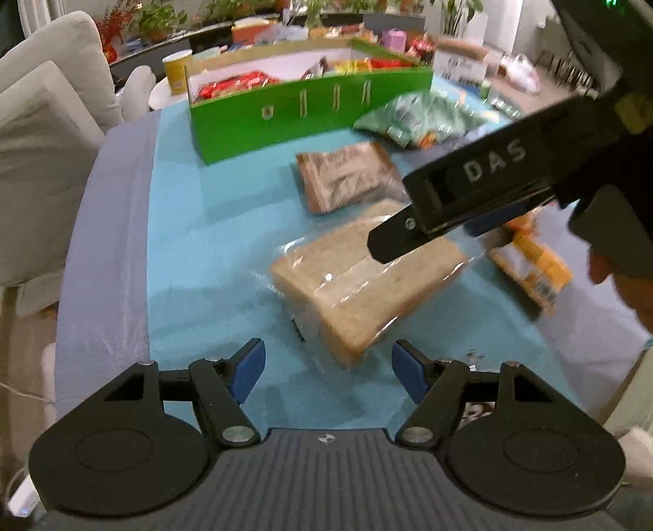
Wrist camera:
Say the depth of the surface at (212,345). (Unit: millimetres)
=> ~172 mm
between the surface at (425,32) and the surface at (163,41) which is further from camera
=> the surface at (425,32)
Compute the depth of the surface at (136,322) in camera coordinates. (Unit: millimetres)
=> ~180 mm
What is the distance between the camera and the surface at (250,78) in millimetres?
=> ~314 mm
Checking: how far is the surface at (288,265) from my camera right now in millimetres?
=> ~164 mm
